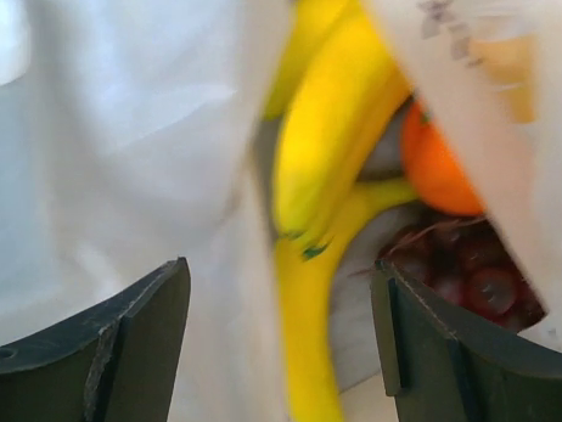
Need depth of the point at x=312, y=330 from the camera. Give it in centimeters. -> About 25 centimeters from the camera.
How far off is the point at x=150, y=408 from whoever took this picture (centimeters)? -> Estimated at 11 centimeters.
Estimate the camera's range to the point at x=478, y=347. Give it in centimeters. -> About 8 centimeters from the camera.
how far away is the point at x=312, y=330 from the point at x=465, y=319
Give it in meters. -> Around 0.16 meters.
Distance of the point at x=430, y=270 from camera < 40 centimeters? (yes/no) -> Yes.
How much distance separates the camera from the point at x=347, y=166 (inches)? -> Depth: 8 inches.
